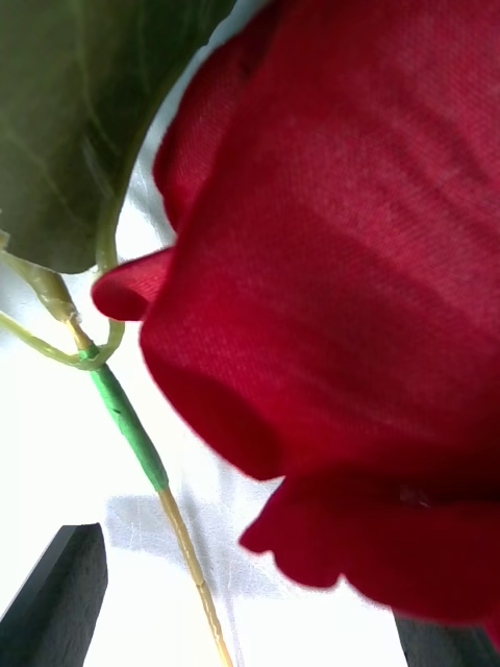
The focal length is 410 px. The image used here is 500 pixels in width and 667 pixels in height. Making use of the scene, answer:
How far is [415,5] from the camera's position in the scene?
7.1cm

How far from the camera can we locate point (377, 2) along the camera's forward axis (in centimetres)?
7.3

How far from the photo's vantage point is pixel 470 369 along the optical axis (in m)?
0.084

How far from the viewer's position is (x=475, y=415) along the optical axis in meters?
0.087
